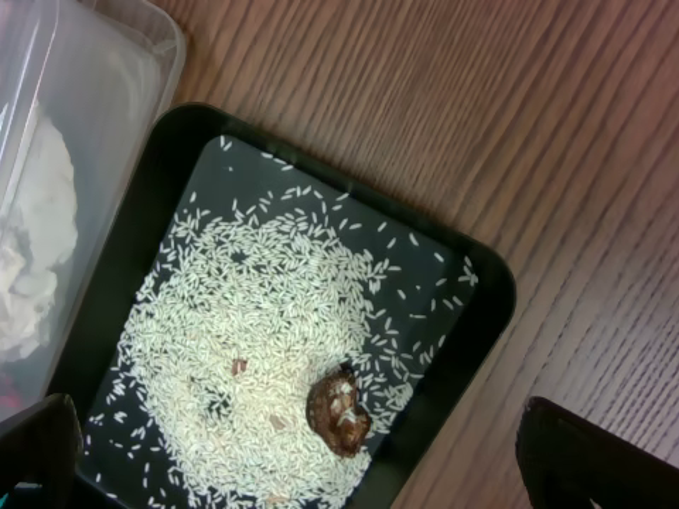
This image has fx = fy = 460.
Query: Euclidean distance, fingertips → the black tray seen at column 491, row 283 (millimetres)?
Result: 165
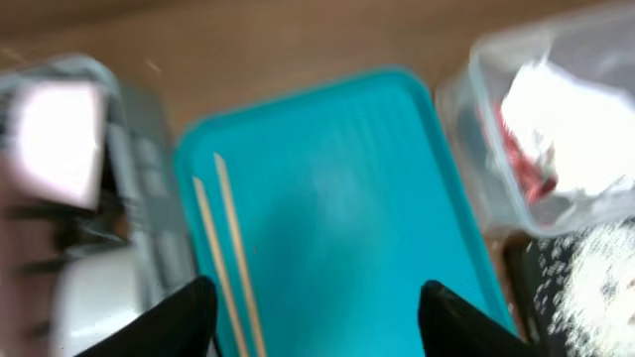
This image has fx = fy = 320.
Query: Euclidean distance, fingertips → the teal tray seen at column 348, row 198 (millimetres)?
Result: 293
